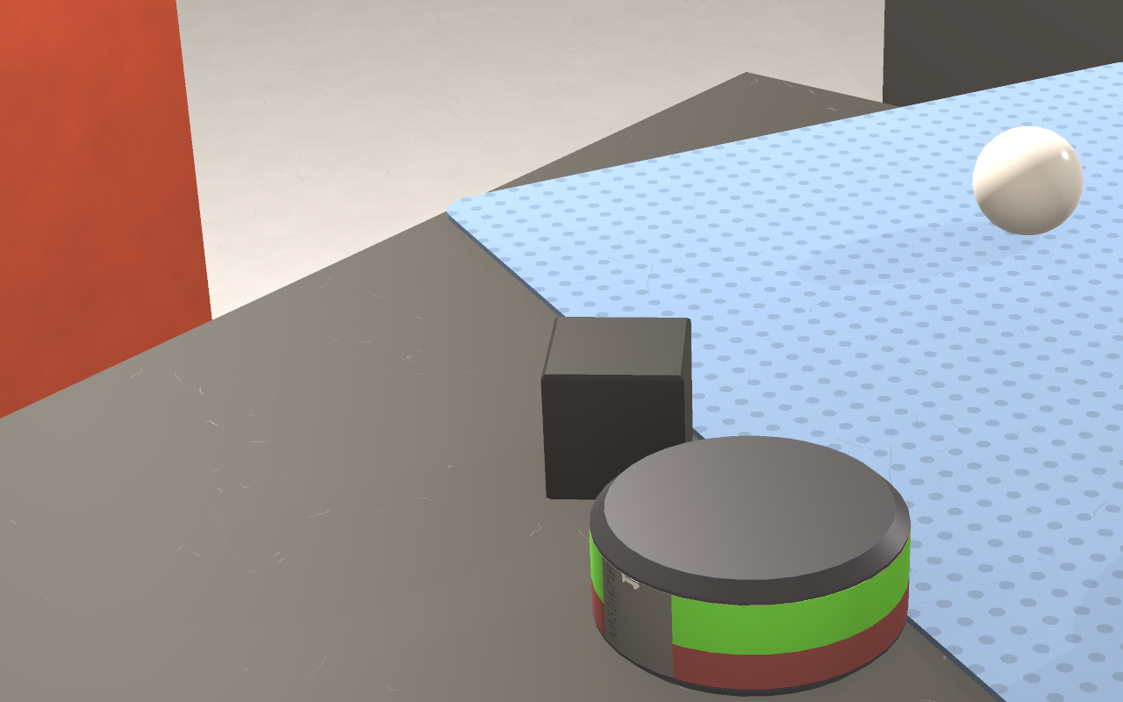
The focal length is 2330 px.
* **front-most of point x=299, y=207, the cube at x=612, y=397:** the cube at x=612, y=397
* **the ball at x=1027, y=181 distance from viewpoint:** 0.836 m
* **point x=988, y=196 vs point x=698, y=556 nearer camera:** point x=698, y=556
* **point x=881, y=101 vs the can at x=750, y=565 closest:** the can at x=750, y=565
